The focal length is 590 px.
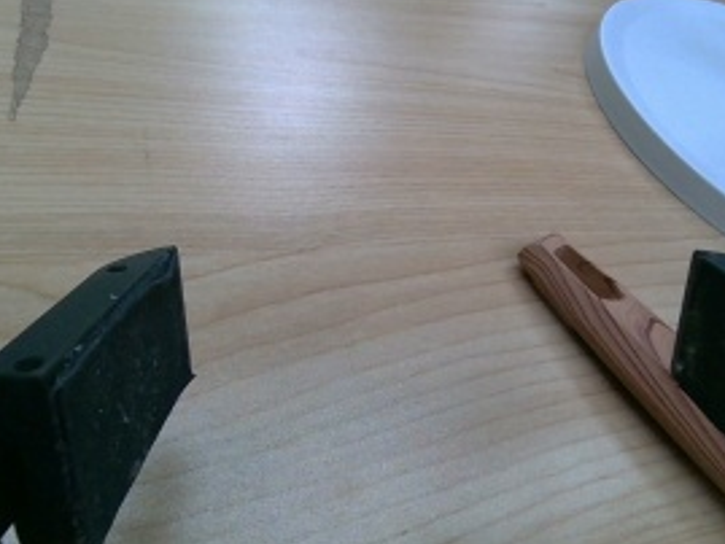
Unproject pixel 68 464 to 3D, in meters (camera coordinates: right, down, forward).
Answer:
(-0.032, 0.021, 0.063)

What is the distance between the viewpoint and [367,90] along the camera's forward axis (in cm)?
21.5

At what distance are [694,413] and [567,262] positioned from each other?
51 mm

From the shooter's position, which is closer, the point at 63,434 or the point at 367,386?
the point at 63,434

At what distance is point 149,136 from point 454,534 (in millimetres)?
137

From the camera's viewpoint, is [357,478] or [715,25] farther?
[715,25]

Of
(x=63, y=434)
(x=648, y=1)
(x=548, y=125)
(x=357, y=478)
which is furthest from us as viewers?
(x=648, y=1)

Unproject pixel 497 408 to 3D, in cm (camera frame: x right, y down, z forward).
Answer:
(3.4, 3.4, 14.6)

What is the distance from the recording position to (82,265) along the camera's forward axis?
144 mm

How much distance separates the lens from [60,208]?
0.152 m

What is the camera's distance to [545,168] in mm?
213

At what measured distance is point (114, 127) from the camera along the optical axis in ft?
0.569

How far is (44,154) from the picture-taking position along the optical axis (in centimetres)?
16.1

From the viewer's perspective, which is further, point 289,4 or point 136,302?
point 289,4

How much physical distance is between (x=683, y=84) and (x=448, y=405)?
8.13 inches

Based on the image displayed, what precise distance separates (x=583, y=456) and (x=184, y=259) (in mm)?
112

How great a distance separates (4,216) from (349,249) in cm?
8.8

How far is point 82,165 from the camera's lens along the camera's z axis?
0.162 meters

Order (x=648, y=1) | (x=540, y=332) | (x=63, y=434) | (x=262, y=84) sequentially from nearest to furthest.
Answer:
(x=63, y=434), (x=540, y=332), (x=262, y=84), (x=648, y=1)

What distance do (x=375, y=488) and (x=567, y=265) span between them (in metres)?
0.085

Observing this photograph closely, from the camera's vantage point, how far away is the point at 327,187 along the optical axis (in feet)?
0.590

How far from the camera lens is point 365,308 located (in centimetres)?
15.5

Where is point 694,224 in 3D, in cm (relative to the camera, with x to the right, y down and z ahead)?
(12.3, -1.8, 21.4)
